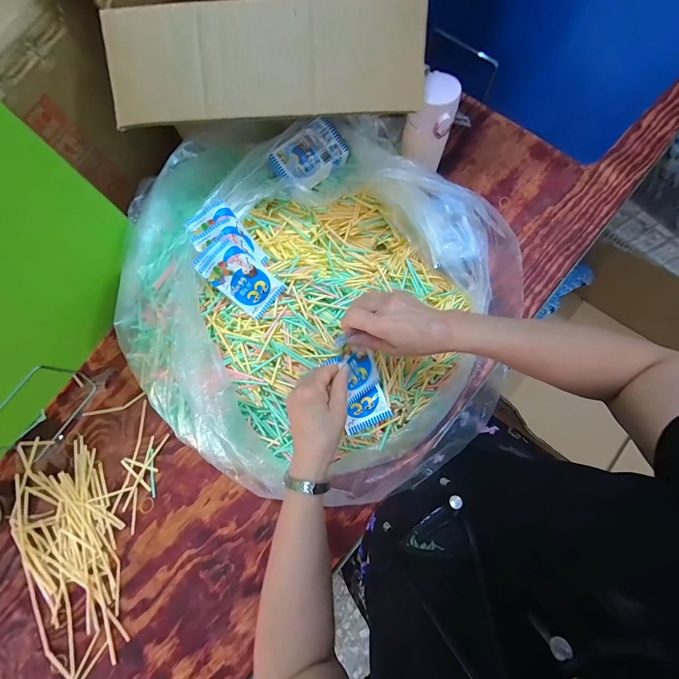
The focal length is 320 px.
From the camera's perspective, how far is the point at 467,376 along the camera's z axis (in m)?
0.481

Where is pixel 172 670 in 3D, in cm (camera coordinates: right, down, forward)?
(-23.1, 46.0, 43.8)

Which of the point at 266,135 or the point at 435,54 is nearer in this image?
the point at 266,135

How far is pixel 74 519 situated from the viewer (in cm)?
46.9

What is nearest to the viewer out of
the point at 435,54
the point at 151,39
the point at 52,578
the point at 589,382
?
the point at 589,382

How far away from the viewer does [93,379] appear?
0.527 metres

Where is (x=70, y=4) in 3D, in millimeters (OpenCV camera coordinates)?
(-338, -421, 396)

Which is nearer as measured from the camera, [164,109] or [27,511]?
[164,109]

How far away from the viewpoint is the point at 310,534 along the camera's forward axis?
1.063 ft

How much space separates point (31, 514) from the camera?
478 millimetres

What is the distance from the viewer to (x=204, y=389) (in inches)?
16.15

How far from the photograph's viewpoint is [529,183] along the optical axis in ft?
1.966

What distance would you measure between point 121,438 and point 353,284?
44.6 centimetres

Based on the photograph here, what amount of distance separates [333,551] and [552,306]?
29.96 inches

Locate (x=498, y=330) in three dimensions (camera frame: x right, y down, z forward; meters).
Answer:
(0.177, -0.010, 0.351)

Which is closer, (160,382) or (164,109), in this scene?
(164,109)

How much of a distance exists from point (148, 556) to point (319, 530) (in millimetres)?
320

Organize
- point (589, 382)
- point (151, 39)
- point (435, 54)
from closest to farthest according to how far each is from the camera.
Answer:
1. point (589, 382)
2. point (151, 39)
3. point (435, 54)

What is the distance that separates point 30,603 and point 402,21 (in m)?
0.921

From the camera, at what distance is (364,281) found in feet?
1.714

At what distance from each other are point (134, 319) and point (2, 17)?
374mm

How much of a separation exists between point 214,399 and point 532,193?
648 mm

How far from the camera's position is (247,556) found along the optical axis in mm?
469
